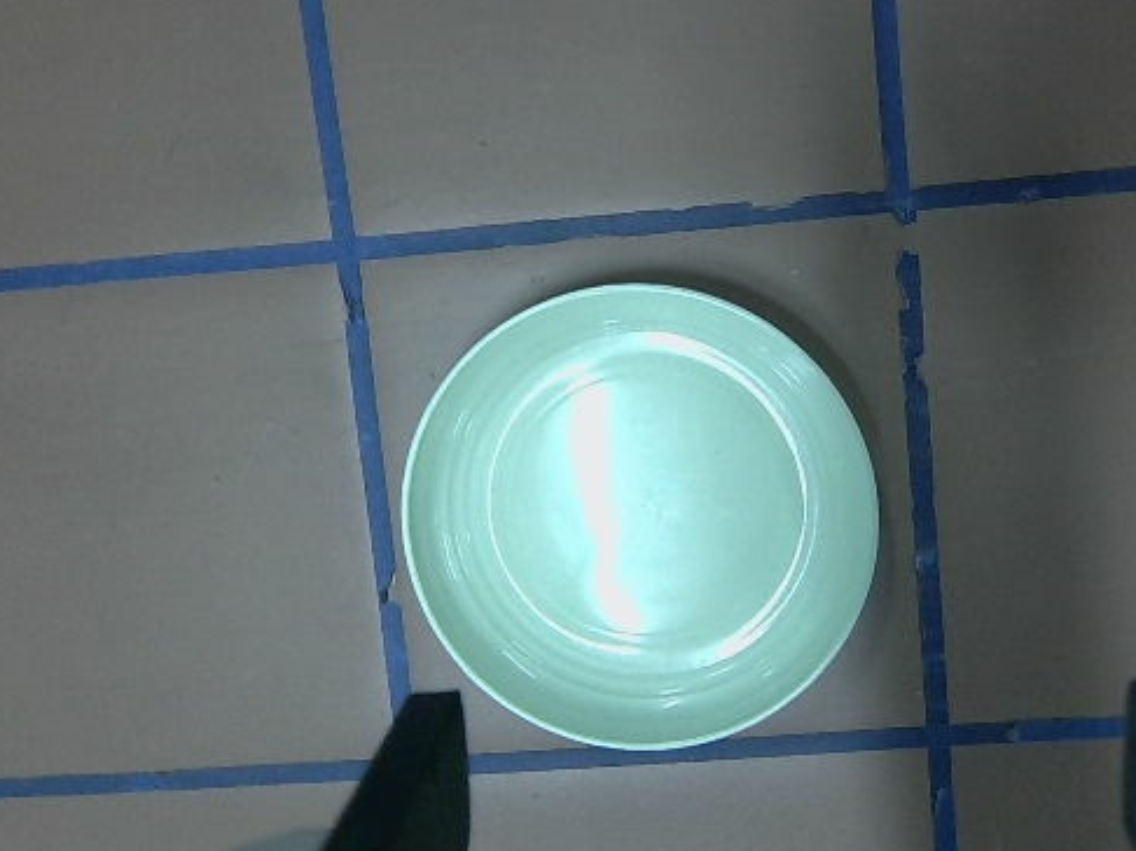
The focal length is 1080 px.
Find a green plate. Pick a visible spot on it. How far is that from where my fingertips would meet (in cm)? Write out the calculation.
Where the fingertips would meet: at (786, 712), depth ≈ 16.0 cm
Green plate: at (641, 510), depth ≈ 48.4 cm
Ahead = object depth - fingertip depth = 48.4 - 16.0 = 32.4 cm
Right of the fingertips ≈ -4.1 cm
Down from the fingertips ≈ 2.8 cm
Total distance = √(ahead² + right² + down²) = √(32.4² + (-4.1)² + 2.8²) = 32.8 cm
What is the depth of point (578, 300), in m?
0.466
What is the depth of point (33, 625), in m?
0.507
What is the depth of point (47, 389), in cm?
49.3
